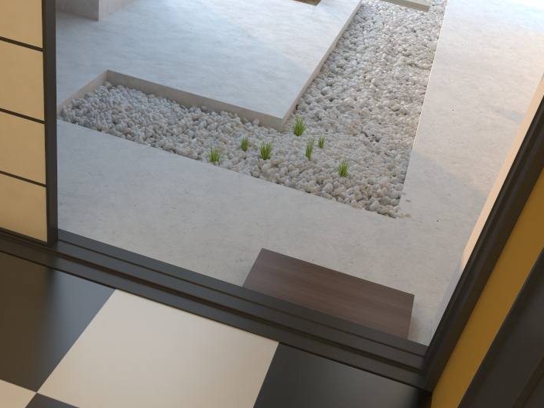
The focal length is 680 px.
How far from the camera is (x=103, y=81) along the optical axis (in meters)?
4.53

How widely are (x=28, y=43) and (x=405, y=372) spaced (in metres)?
1.75

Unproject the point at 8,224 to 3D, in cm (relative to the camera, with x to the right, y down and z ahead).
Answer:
(-107, 8, 273)

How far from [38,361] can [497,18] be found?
6.79m

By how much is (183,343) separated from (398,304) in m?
0.99

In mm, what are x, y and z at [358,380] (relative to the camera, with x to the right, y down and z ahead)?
(314, 634, 2420)

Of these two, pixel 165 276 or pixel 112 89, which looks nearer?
pixel 165 276

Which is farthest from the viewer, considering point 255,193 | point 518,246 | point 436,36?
point 436,36

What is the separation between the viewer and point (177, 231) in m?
3.24

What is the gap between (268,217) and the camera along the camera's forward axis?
11.5 ft

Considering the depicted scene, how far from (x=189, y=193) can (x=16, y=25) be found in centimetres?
142

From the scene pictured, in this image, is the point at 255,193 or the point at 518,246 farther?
the point at 255,193

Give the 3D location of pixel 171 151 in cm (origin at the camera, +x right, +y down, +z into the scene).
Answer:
(-57, -29, 392)

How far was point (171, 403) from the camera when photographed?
2.16m

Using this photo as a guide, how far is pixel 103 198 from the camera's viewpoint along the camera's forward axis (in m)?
3.36

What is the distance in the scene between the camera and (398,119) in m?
4.95

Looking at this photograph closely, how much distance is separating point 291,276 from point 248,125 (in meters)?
1.65

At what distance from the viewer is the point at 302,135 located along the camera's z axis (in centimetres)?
441

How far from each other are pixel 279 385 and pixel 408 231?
5.12 feet

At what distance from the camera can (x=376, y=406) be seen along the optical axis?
233cm

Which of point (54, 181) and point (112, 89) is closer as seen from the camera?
point (54, 181)

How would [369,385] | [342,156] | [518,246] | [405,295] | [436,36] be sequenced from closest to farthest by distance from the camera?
[518,246] → [369,385] → [405,295] → [342,156] → [436,36]

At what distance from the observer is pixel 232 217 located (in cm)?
344
